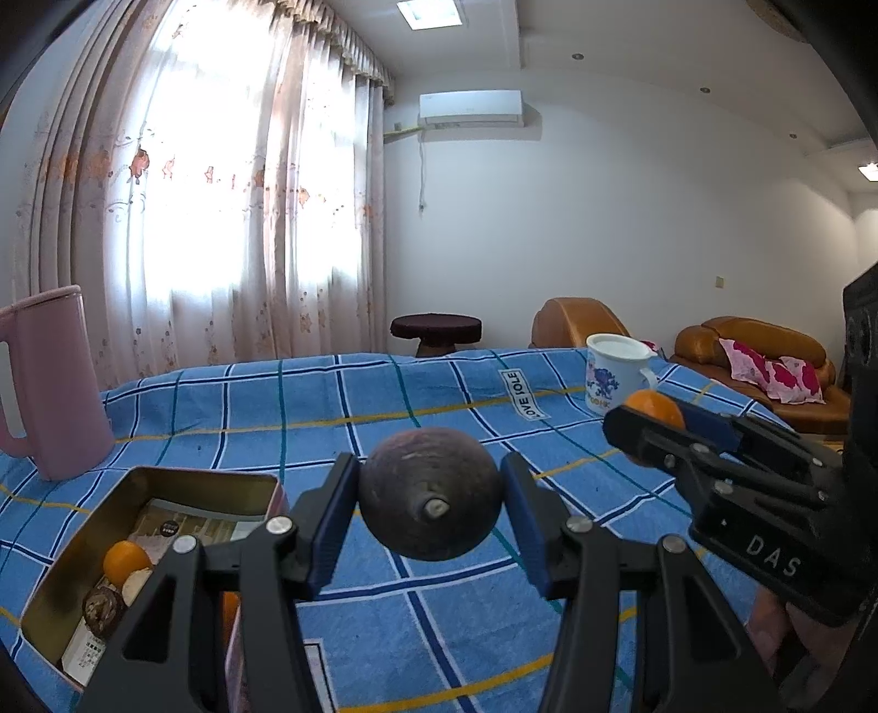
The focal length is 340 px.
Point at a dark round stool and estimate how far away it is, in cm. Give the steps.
Pixel: (437, 329)
Edge pixels: (392, 335), (481, 335)
Apparent size = 481 - 392 = 89 px
Actual size ~ 57.2 cm
Depth = focal length * actual size / apparent size = 340 * 57.2 / 89 = 218.5 cm
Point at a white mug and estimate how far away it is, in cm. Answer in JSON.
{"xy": [618, 379], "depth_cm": 39.0}
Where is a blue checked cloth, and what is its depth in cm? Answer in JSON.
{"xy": [439, 598], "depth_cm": 17.0}
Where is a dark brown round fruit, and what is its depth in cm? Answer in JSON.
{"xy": [431, 491], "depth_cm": 9.3}
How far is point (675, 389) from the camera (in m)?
0.400
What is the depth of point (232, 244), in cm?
111.1
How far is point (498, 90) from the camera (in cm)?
179.7
